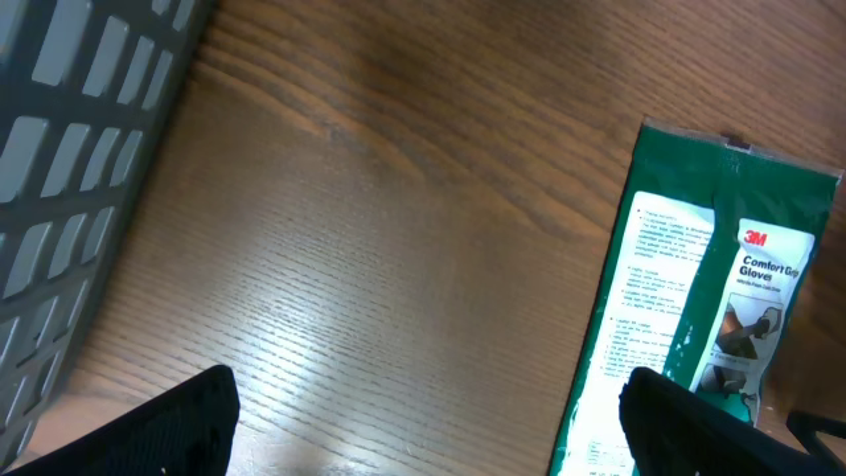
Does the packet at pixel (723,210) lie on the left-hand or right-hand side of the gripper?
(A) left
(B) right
B

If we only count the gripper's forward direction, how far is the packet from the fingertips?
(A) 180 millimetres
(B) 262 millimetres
A

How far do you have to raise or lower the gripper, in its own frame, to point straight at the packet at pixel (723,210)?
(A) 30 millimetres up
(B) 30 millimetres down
B

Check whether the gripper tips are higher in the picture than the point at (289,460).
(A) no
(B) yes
B

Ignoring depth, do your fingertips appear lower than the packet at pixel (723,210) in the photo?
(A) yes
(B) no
A

